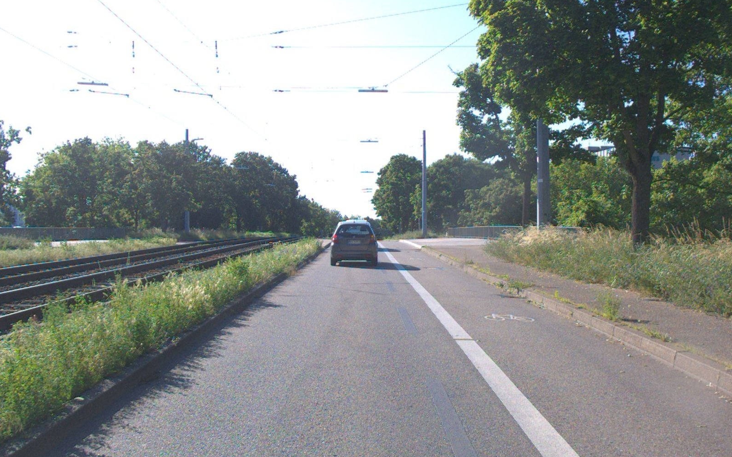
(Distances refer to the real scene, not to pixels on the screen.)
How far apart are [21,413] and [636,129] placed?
626 inches

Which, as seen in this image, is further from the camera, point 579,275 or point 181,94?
point 181,94

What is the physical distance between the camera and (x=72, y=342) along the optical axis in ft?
22.2

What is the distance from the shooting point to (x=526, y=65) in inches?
619

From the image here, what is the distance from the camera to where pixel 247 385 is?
22.9 ft

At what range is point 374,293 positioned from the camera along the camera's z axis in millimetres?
15789

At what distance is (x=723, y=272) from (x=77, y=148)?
2950 inches

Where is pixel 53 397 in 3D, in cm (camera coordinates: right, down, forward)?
(-216, 112, 519)

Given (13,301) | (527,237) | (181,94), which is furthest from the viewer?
(181,94)

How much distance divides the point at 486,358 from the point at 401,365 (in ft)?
3.45

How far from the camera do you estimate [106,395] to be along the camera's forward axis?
611 cm

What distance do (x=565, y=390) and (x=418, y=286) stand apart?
10892 millimetres

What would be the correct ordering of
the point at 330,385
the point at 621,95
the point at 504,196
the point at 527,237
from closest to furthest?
the point at 330,385 → the point at 621,95 → the point at 527,237 → the point at 504,196

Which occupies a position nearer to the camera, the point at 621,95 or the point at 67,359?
the point at 67,359

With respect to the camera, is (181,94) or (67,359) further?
(181,94)

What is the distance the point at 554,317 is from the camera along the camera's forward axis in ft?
40.3

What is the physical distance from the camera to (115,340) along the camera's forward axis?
7301 mm

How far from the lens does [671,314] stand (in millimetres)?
10856

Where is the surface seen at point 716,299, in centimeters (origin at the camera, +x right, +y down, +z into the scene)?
(520, 100, 1088)

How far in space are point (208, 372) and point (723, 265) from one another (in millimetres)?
8257

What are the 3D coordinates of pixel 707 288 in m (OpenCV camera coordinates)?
(5.29, 0.88, 11.38)

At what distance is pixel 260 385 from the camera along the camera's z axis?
23.0 ft

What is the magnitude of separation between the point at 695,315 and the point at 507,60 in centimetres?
871
